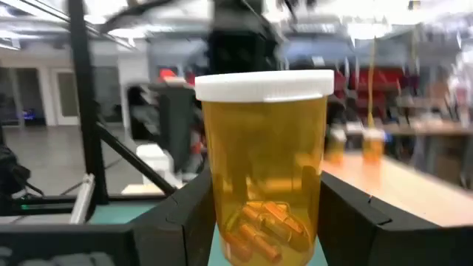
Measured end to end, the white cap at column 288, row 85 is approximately 4 cm.
